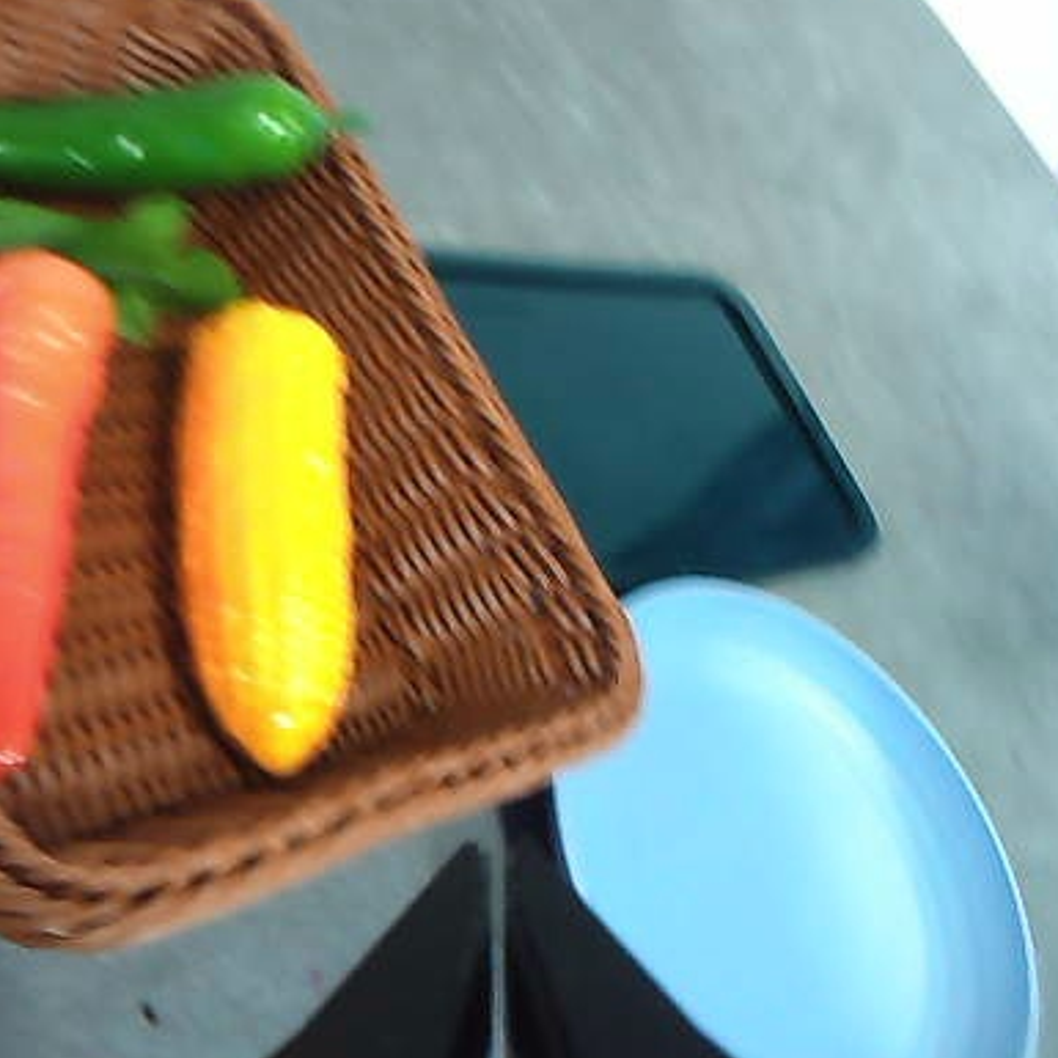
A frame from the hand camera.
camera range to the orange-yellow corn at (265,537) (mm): 316
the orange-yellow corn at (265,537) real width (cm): 4.6
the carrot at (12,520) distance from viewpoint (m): 0.295
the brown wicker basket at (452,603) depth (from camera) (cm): 37.1
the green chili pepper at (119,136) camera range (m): 0.379
